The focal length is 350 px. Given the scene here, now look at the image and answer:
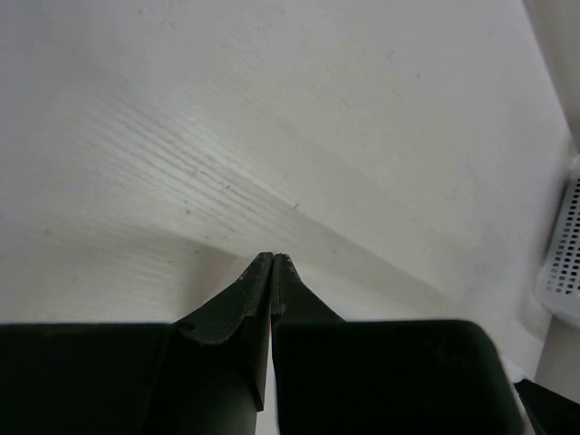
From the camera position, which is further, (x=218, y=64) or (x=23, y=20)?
(x=218, y=64)

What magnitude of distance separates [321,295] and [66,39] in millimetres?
222

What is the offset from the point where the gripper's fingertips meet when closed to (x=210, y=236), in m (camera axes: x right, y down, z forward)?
(-0.039, -0.008, 0.061)

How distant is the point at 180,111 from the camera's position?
18.9 cm

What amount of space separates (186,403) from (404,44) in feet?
1.074

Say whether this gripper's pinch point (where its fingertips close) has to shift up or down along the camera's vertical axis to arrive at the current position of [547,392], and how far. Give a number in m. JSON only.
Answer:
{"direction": "down", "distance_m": 0.146}

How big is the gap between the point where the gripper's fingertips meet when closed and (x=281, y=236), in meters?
0.094

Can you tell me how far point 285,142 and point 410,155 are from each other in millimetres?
144

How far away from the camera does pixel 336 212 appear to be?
0.273m

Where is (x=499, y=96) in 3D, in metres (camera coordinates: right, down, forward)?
(0.258, -0.150, 0.416)

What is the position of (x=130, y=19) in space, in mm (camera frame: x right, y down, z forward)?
(-74, -98, 168)

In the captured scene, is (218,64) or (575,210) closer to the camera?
(218,64)

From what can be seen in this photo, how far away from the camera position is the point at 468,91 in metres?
0.369

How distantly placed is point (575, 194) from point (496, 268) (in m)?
0.263

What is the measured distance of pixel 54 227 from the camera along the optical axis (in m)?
0.162

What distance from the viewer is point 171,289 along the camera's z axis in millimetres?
200

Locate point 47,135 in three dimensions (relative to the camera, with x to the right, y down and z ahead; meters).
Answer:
(-0.105, -0.039, 0.155)

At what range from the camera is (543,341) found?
0.672 m

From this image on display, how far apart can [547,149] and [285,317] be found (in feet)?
2.074

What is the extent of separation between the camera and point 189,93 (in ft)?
0.627

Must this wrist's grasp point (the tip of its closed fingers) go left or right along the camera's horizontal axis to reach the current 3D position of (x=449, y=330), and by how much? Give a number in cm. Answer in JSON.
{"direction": "right", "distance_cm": 2.1}

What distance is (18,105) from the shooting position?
0.484 ft

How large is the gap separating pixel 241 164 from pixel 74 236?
0.322ft

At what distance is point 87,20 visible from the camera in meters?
0.158

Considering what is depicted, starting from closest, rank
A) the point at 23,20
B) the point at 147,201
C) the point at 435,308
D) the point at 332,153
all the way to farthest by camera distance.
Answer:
1. the point at 23,20
2. the point at 147,201
3. the point at 332,153
4. the point at 435,308

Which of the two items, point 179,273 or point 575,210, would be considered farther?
point 575,210

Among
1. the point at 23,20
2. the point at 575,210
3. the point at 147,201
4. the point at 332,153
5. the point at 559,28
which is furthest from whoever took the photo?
the point at 575,210
